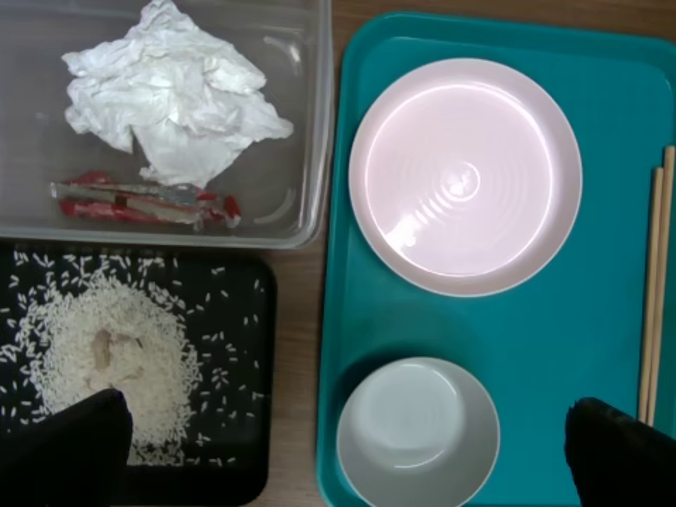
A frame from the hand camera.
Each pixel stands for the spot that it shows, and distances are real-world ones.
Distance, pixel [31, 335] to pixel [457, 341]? roughly 13.3 inches
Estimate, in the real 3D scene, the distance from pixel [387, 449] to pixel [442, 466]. roughly 1.8 inches
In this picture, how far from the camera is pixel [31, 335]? roughly 14.2 inches
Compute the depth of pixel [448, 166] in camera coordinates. roughly 14.7 inches
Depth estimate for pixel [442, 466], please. roughly 14.3 inches
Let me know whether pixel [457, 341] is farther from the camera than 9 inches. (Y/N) Y
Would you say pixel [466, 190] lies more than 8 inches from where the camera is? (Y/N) Y
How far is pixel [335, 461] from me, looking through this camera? roughly 14.7 inches
